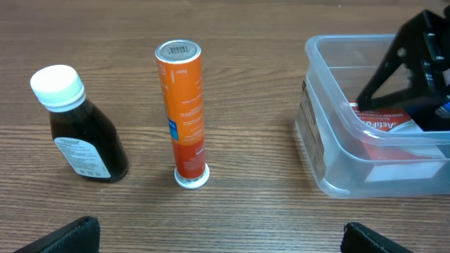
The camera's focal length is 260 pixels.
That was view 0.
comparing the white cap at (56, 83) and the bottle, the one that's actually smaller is the white cap.
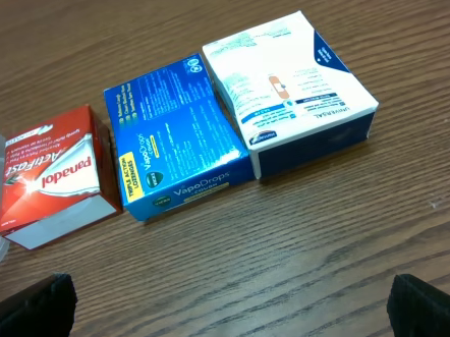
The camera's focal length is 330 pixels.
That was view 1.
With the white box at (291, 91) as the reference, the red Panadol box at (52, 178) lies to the left in the picture.
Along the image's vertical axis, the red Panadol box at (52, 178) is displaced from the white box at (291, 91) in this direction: down.
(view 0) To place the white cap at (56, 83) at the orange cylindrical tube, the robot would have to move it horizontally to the right in the image.
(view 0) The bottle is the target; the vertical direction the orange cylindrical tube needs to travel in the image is down.
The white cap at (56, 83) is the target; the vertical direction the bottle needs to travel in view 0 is up.
